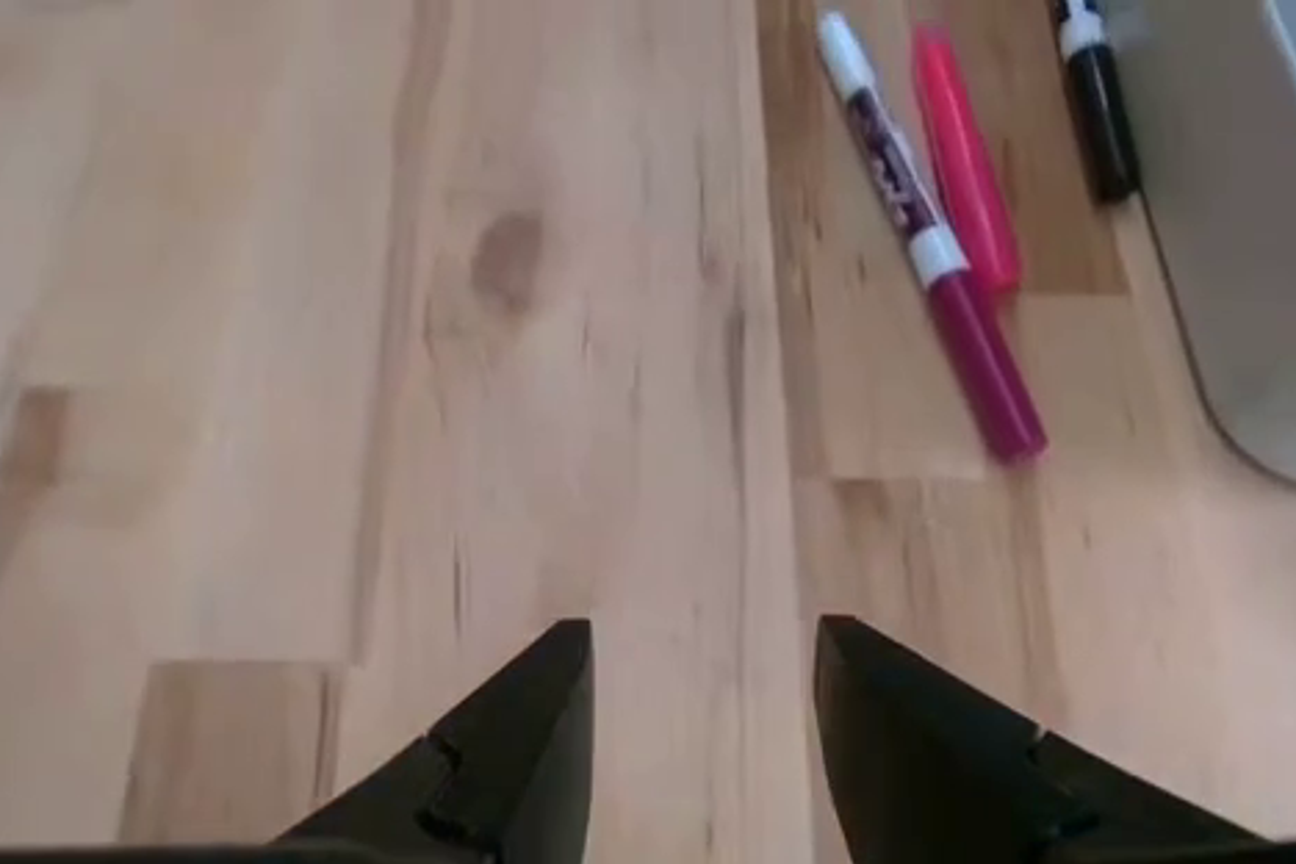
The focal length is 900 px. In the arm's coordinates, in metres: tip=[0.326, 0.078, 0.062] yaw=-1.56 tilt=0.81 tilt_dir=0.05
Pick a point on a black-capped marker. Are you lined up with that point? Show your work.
Black-capped marker: pixel (1095, 87)
Where the gripper would land if lowered vertically: (699, 755)
Gap right in the picture ≈ 0.109 m
Gap up in the picture ≈ 0.170 m
Picture right, in the arm's axes = (cos(yaw), sin(yaw)) = (cos(-1.56), sin(-1.56)) = (0.011, -1.000)
Picture up, in the arm's axes = (-sin(yaw), cos(yaw)) = (1.000, 0.011)
Move = gap right × picture right + gap up × picture up = 0.109 × (0.011, -1.000) + 0.170 × (1.000, 0.011) = (0.171, -0.107) m
Target = tip + move = (0.326, 0.078) + (0.171, -0.107) = (0.497, -0.029) m
Length of the move = √(0.171² + (-0.107)²) = 0.202 m
Lined up (within 0.02 m)? 0.202 ≥ 0.02, so no
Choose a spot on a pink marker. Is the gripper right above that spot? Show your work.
Pink marker: pixel (965, 178)
Where the gripper would land if lowered vertically: (699, 755)
Gap right in the picture ≈ 0.070 m
Gap up in the picture ≈ 0.139 m
Picture right, in the arm's axes = (cos(yaw), sin(yaw)) = (cos(-1.56), sin(-1.56)) = (0.011, -1.000)
Picture up, in the arm's axes = (-sin(yaw), cos(yaw)) = (1.000, 0.011)
Move = gap right × picture right + gap up × picture up = 0.070 × (0.011, -1.000) + 0.139 × (1.000, 0.011) = (0.140, -0.068) m
Target = tip + move = (0.326, 0.078) + (0.140, -0.068) = (0.466, 0.010) m
Length of the move = √(0.140² + (-0.068)²) = 0.156 m
Lined up (within 0.02 m)? 0.156 ≥ 0.02, so no
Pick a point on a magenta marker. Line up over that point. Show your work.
Magenta marker: pixel (1003, 405)
Where the gripper would land if lowered vertically: (699, 755)
Gap right in the picture ≈ 0.069 m
Gap up in the picture ≈ 0.074 m
Picture right, in the arm's axes = (cos(yaw), sin(yaw)) = (cos(-1.56), sin(-1.56)) = (0.011, -1.000)
Picture up, in the arm's axes = (-sin(yaw), cos(yaw)) = (1.000, 0.011)
Move = gap right × picture right + gap up × picture up = 0.069 × (0.011, -1.000) + 0.074 × (1.000, 0.011) = (0.075, -0.068) m
Target = tip + move = (0.326, 0.078) + (0.075, -0.068) = (0.401, 0.010) m
Length of the move = √(0.075² + (-0.068)²) = 0.101 m
Lined up before moving (within 0.02 m)? 0.101 ≥ 0.02, so no
